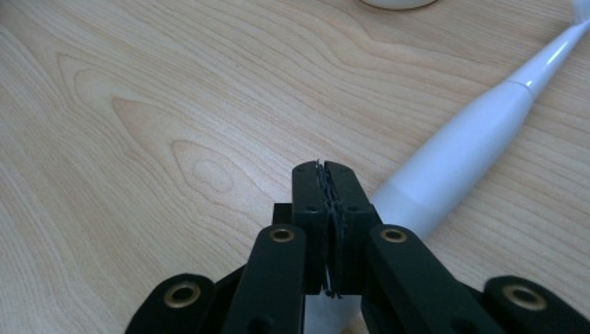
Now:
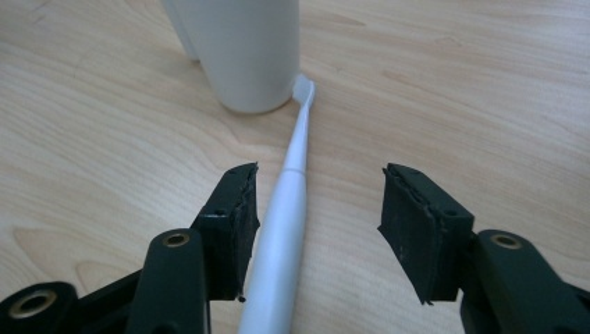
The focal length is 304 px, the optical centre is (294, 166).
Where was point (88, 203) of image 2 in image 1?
[189, 82]
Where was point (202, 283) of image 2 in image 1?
on the gripper
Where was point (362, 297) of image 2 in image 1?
[544, 242]
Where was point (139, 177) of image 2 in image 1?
[248, 62]
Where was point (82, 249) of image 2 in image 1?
[179, 127]
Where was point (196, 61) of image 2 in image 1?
out of view
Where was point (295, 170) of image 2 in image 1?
moved
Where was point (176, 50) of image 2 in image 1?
out of view
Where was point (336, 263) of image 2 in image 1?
[503, 194]
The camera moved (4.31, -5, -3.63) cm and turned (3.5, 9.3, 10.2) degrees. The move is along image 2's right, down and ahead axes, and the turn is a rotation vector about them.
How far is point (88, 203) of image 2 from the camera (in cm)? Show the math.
Match in image 1: (189, 82)
Lens distortion: small
Without the rotation = (189, 82) rotated by (-3.5, -9.3, -10.2) degrees = (119, 122)
Shift in y = 122 - 203 = -81 px
Pixels from centre = 122 - 166 = -44 px
Depth = (focal length * move down - pixels from centre * move ahead) / shift = (304 * (-5) - (-44) * (-3.63)) / (-81) = (-1520 - 159.72) / (-81) = -1679.72 / (-81) = 20.7 cm
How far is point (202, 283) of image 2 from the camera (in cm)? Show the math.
Match in image 1: it moves with the camera, so can't triangulate
Depth ≈ 5.6 cm
